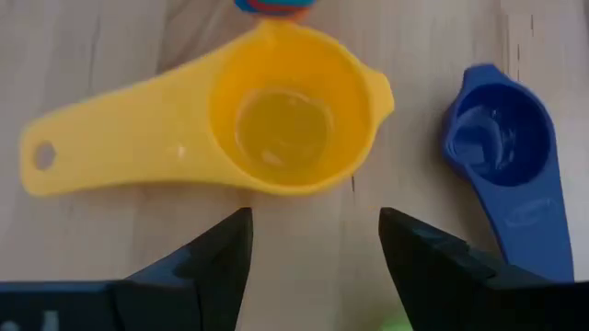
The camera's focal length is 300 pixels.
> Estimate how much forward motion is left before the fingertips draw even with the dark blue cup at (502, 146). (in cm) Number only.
5.0
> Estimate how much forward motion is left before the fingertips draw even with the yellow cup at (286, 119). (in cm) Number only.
4.4
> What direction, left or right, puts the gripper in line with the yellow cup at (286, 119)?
left
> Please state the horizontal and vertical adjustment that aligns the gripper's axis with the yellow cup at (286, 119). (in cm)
left by 1.4, up by 2.7
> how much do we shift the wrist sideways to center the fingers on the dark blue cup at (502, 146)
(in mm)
right by 97
